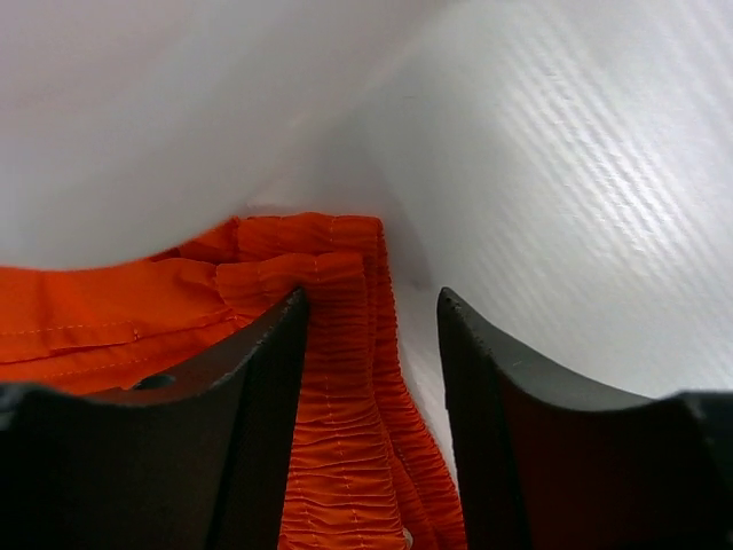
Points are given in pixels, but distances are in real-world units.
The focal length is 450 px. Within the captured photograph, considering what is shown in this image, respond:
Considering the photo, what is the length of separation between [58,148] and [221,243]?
0.087m

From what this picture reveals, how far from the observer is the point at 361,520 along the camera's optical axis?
0.592 feet

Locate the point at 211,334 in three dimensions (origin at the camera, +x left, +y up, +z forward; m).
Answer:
(0.068, -0.023, 0.181)

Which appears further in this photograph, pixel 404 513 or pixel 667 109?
pixel 404 513

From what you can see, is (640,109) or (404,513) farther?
(404,513)

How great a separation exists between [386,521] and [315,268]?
110 mm

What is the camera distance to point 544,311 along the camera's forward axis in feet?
0.552

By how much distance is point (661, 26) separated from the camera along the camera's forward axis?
5.25 inches

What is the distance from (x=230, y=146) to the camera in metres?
0.173

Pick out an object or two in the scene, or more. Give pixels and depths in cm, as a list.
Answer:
- gathered orange waistband [344,389]: 17.1 cm

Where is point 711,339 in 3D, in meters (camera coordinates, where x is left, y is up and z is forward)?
(-0.124, -0.023, 0.160)

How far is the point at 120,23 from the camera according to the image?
159 mm

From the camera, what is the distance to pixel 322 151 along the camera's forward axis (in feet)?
0.543

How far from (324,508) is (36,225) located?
183 mm

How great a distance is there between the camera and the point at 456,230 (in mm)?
166

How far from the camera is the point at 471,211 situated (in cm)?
16.3

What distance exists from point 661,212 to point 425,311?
0.090 meters
